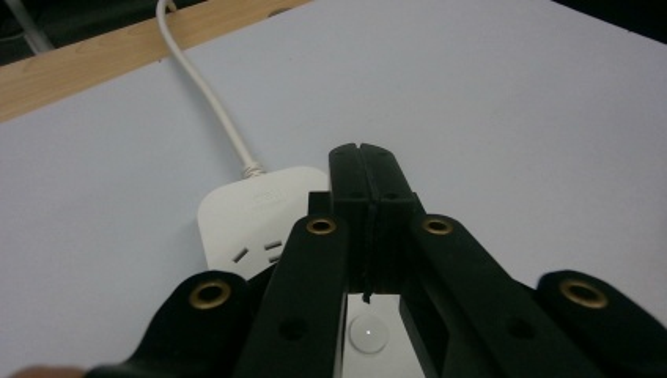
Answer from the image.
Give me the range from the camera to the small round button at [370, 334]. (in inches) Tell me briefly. Looks like 5.2 inches.
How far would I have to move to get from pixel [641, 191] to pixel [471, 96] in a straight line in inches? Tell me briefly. Straight line: 5.2 inches.
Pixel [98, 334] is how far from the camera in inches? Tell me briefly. It's roughly 6.1 inches from the lens.
